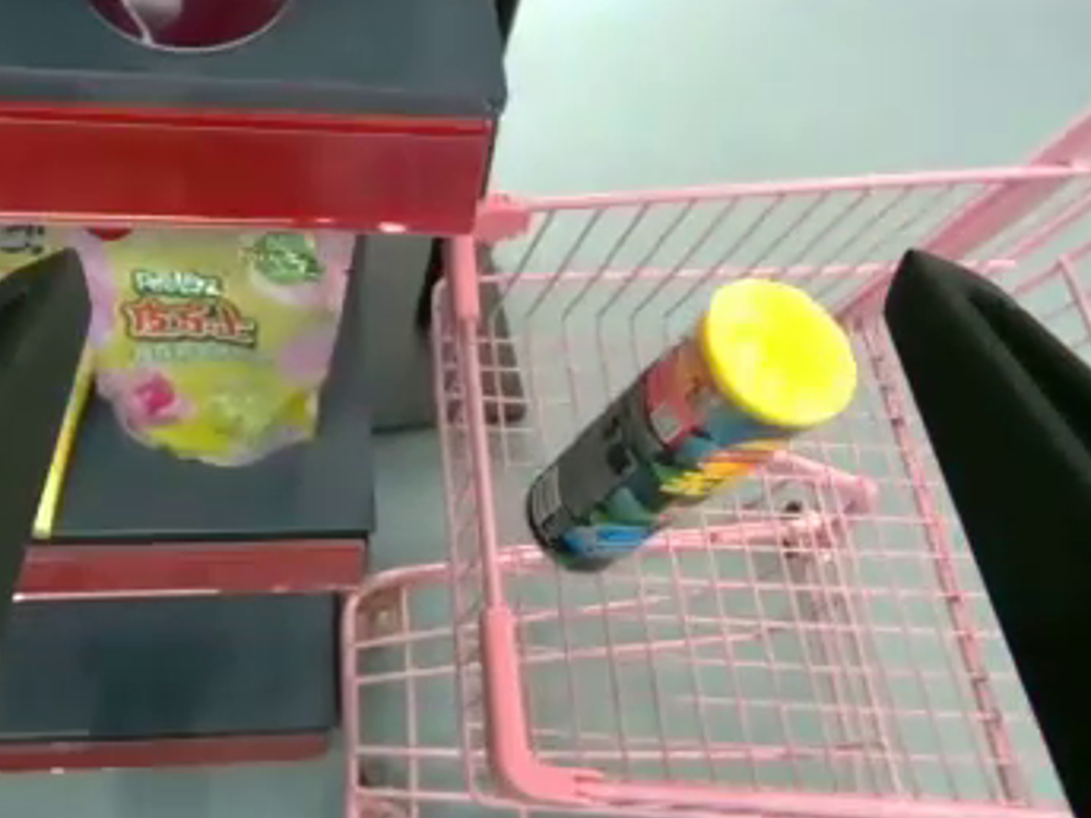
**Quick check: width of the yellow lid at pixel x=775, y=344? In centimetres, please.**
About 6.8 cm, judging by the image.

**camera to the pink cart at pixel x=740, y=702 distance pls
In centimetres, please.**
I'd estimate 113.5 cm.

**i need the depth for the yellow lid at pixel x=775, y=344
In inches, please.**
I'd say 17.3 in.

